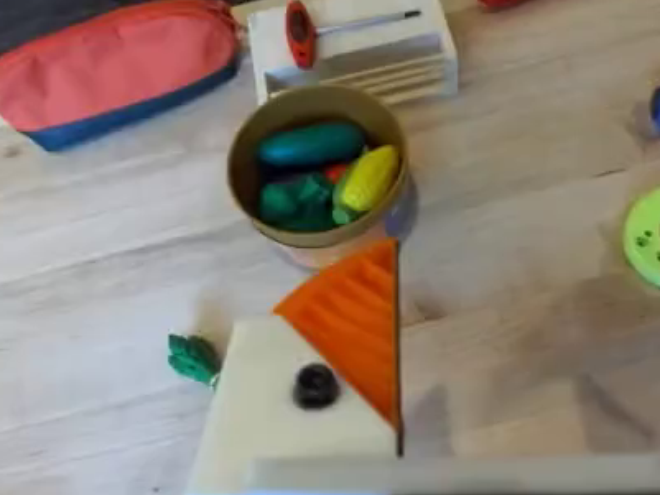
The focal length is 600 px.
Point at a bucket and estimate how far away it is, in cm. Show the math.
Position in the image: (311, 104)
Endpoints: (239, 206), (403, 138)
Apparent size = √((403 − 239)² + (206 − 138)²) = 178 px
Real size ≈ 14.6 cm
Depth = focal length × real size / apparent size = 600 × 14.6 / 178 = 49.2 cm
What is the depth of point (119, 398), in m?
0.503
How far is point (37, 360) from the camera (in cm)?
52.8
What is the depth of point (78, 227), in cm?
59.3
